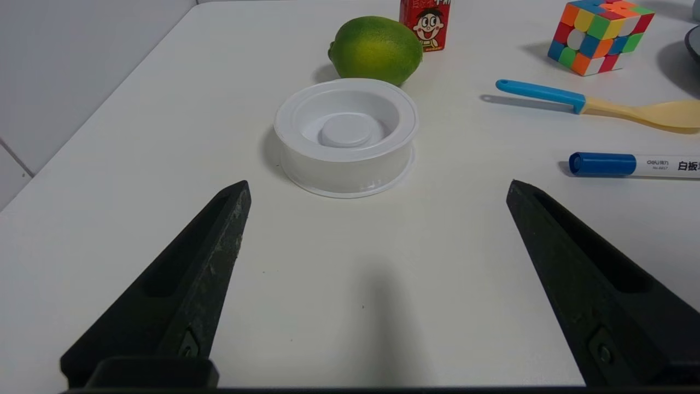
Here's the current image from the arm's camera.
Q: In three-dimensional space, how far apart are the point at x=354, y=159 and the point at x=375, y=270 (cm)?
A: About 7.2 cm apart.
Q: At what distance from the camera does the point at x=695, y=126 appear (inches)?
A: Depth: 11.4 in.
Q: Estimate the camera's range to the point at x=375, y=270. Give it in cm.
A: I'd estimate 20.7 cm.
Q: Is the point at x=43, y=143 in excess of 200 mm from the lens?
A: yes
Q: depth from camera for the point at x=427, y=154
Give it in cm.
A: Roughly 27.8 cm from the viewpoint.
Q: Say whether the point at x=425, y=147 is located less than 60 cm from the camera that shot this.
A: yes
